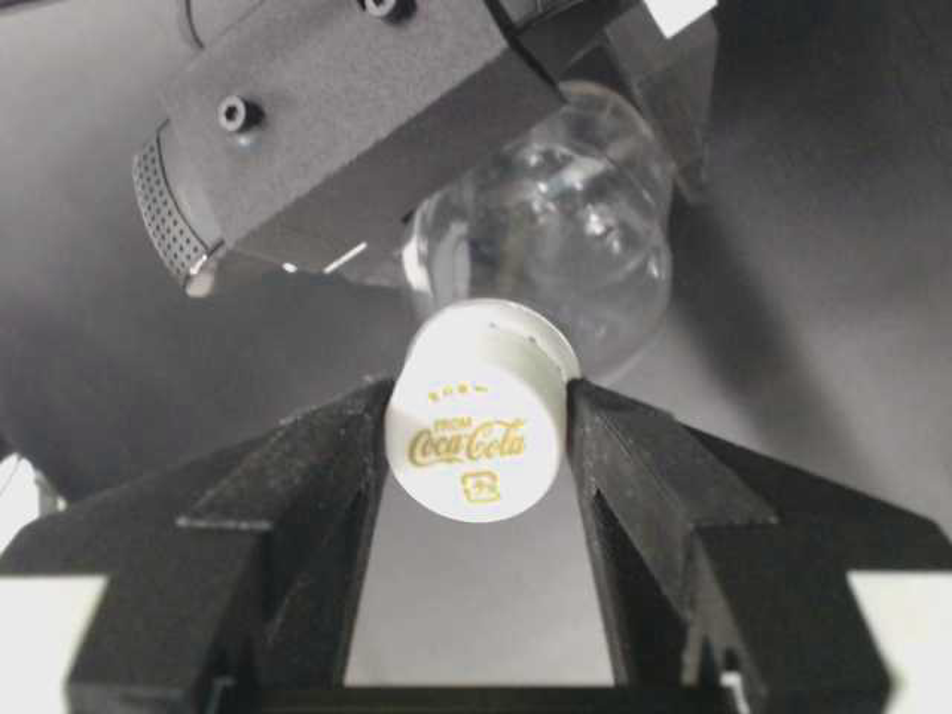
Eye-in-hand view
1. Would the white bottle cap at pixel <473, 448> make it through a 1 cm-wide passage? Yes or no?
no
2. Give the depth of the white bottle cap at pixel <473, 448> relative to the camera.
That's 17.0 cm.
